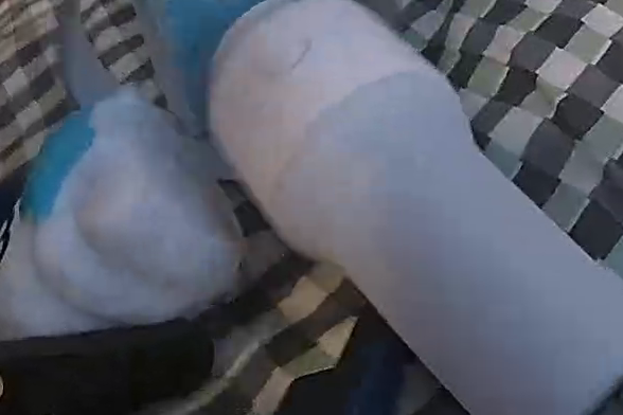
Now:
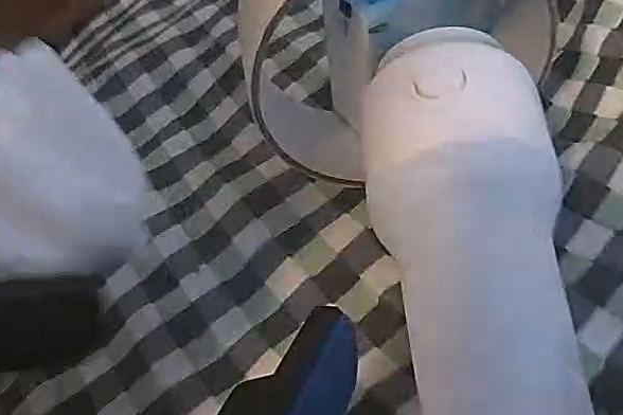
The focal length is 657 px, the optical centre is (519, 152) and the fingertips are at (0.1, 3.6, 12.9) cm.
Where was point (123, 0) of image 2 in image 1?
out of view
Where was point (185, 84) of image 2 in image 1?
[54, 78]
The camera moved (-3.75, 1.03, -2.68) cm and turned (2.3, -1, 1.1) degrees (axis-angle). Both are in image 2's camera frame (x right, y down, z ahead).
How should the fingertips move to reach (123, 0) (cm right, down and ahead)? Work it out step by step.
Match in image 1: out of view, so can't triangulate
Depth ≈ 27.0 cm
Right of the camera ≈ -19.2 cm
Down from the camera ≈ -7.4 cm
Offset = (right, down, depth) - fingertips = (-19.2, -7.4, 27.0) - (0.1, 3.6, 12.9) = (-19.3, -11.0, 14.1) cm
Between the fingers? no
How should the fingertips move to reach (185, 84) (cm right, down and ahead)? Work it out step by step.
Match in image 1: (54, 78)
Lens distortion: too large to triangulate
Depth ≈ 21.4 cm
Right of the camera ≈ -12.1 cm
Down from the camera ≈ -2.5 cm
Offset = (right, down, depth) - fingertips = (-12.1, -2.5, 21.4) - (0.1, 3.6, 12.9) = (-12.2, -6.1, 8.5) cm
Between the fingers? no
